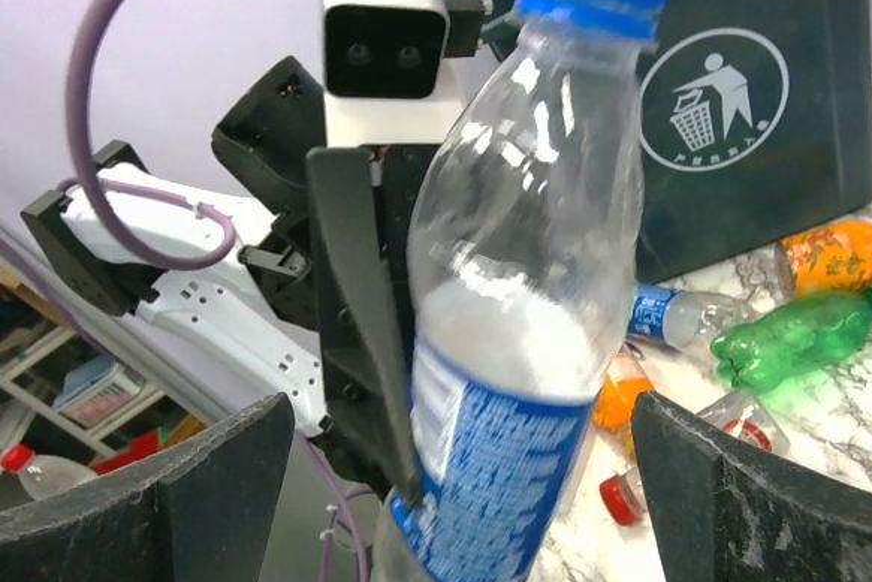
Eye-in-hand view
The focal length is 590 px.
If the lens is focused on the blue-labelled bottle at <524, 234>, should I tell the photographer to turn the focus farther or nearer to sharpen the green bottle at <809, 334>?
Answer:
farther
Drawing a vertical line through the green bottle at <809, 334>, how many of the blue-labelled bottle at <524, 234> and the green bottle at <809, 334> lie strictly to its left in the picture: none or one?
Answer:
one
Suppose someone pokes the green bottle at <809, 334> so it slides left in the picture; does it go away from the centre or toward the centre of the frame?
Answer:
toward the centre
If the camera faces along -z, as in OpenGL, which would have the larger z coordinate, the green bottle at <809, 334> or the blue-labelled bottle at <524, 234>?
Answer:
the blue-labelled bottle
